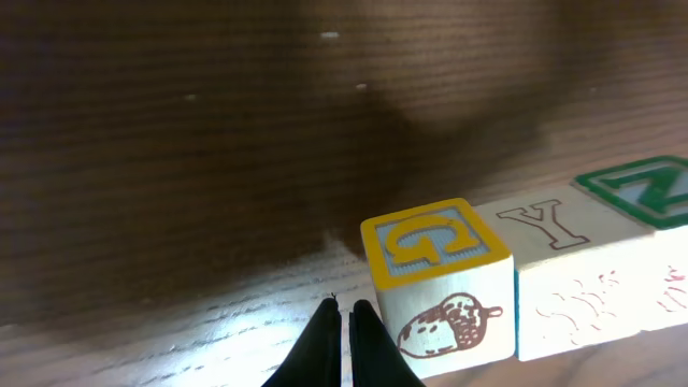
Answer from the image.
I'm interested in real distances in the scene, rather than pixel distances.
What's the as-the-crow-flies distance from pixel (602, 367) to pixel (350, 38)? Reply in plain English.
I'd say 8.1 inches.
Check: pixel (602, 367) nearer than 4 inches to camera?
Nope.
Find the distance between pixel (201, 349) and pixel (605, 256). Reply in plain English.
Close to 4.4 inches.
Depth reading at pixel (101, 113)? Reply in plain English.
Somewhere near 3.4 inches.
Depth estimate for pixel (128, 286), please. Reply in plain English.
Approximately 3.8 inches.
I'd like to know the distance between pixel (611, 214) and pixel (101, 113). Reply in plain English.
Estimated: 5.1 inches.
